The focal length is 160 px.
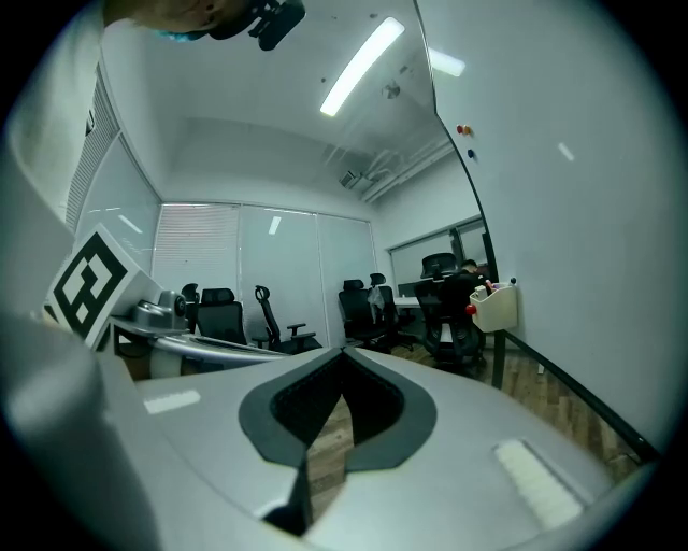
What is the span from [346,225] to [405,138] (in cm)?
188.1

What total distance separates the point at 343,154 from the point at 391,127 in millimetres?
920

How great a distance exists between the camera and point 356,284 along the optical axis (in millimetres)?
2597

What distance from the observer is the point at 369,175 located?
2816 millimetres

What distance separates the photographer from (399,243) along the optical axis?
2.99 metres

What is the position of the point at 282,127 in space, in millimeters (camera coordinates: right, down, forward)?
(-1060, -2354, 2090)

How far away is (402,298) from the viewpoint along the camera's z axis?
2.79 m

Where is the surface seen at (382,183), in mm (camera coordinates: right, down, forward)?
(667, -1555, 2727)

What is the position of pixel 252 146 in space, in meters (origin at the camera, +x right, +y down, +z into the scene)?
(-1.578, -2.050, 2.120)

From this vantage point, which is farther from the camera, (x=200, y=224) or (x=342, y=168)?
(x=342, y=168)

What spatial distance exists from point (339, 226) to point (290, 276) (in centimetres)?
123.9

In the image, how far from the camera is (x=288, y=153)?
244.5cm

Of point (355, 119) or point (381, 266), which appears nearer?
point (355, 119)

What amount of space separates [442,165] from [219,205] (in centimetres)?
339.9

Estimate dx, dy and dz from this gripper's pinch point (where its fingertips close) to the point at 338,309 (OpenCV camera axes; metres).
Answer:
(-0.115, 0.604, 2.440)

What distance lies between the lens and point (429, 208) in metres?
2.42

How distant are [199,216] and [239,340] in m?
1.69

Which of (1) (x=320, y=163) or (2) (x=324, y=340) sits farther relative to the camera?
(1) (x=320, y=163)

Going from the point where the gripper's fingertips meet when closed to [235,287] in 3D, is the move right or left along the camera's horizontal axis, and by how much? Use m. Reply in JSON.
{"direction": "left", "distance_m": 1.400}

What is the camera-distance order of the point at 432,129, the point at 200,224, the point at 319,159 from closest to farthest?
the point at 200,224
the point at 432,129
the point at 319,159

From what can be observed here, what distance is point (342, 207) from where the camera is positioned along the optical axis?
115.43 inches

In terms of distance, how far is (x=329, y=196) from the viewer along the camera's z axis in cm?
281.3

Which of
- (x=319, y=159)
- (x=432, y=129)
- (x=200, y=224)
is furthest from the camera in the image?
(x=319, y=159)

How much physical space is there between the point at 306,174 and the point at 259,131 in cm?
123.7

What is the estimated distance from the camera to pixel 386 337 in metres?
2.55

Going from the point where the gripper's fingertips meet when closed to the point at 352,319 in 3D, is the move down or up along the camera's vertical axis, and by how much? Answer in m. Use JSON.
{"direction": "down", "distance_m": 0.701}

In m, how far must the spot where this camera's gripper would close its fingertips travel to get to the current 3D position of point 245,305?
2.21
